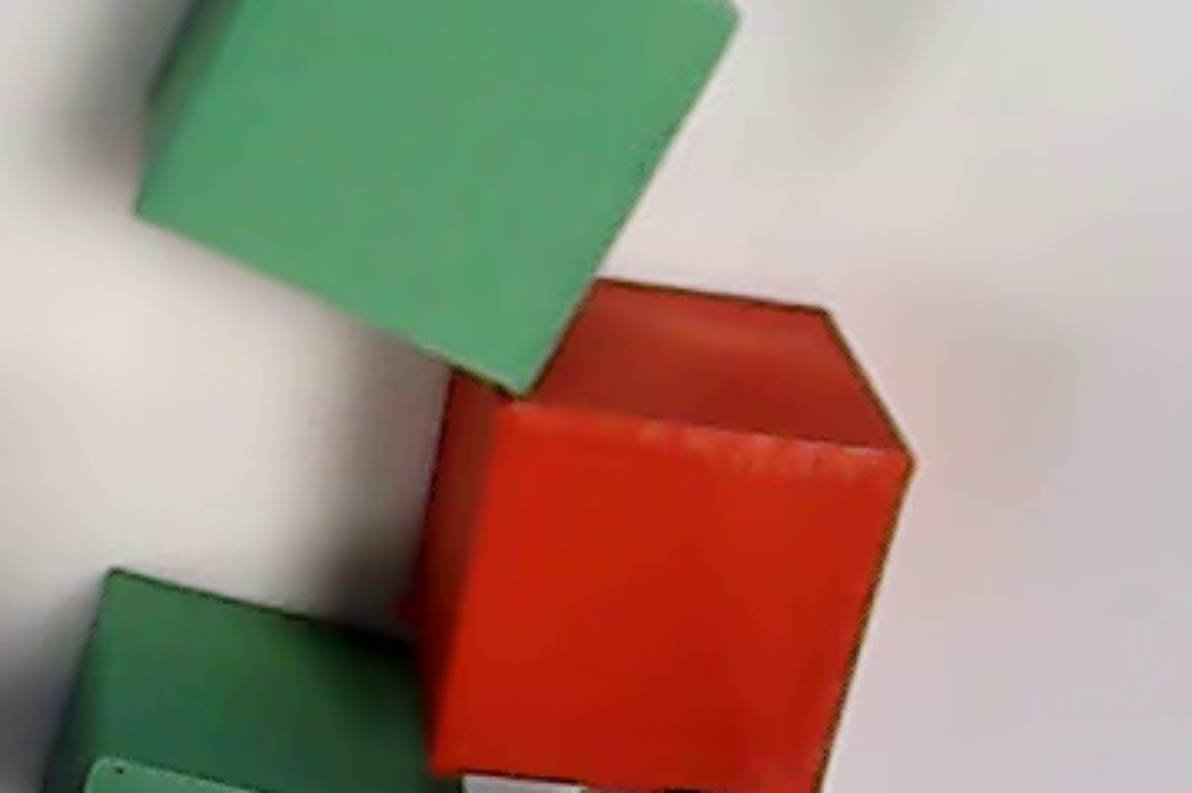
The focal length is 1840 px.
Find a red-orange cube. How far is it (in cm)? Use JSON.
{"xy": [655, 535], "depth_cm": 9.2}
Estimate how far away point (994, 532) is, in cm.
11.4
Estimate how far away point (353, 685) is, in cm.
10.7
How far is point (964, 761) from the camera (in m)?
0.121
